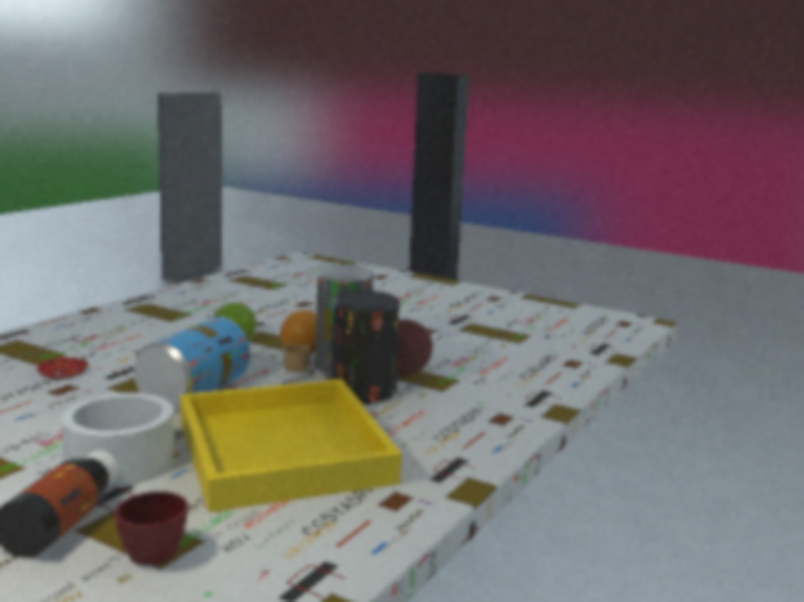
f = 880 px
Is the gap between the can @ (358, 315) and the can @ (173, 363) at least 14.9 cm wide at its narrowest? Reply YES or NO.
NO
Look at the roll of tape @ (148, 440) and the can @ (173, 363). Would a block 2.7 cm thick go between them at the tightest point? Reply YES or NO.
YES
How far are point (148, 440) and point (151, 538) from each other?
14.3 cm
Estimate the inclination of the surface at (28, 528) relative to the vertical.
1°
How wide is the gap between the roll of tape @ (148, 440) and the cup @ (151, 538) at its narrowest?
8.6 cm
